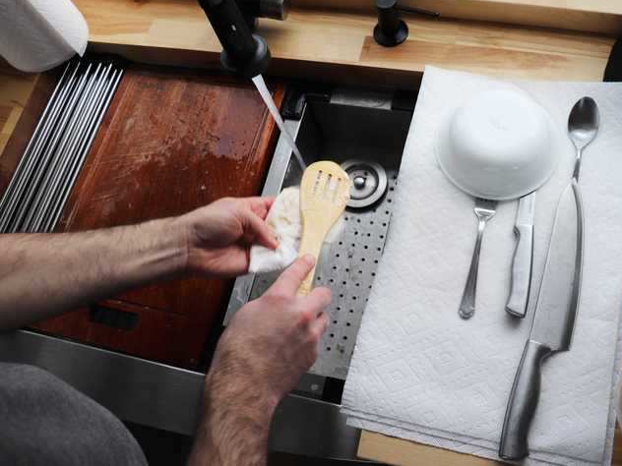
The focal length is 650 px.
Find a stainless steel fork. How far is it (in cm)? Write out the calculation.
Position in the image: (472, 277)
Endpoints: (465, 319), (486, 199)
Size in pixels = √((486 - 465)² + (319 - 199)²) = 122 px
Physical size ≈ 14.2 cm
Depth = focal length · physical size / size in pixels = 650 · 14.2 / 122 = 75.7 cm
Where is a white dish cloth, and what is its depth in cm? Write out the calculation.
Position in the image: (284, 234)
Endpoints: (257, 273), (298, 187)
Size in pixels = √((298 - 257)² + (273 - 187)²) = 95 px
Physical size ≈ 11.9 cm
Depth = focal length · physical size / size in pixels = 650 · 11.9 / 95 = 81.4 cm
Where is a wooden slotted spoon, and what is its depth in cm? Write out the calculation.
Position in the image: (320, 208)
Endpoints: (302, 295), (330, 161)
Size in pixels = √((330 - 302)² + (295 - 161)²) = 137 px
Physical size ≈ 16.9 cm
Depth = focal length · physical size / size in pixels = 650 · 16.9 / 137 = 80.2 cm
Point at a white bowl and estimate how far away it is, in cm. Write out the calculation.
Position in the image: (498, 145)
Endpoints: (436, 154), (556, 136)
Size in pixels = √((556 - 436)² + (154 - 136)²) = 121 px
Physical size ≈ 14.5 cm
Depth = focal length · physical size / size in pixels = 650 · 14.5 / 121 = 77.9 cm
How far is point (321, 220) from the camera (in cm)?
79.2
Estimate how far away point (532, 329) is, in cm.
71.8
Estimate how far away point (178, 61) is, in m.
0.98
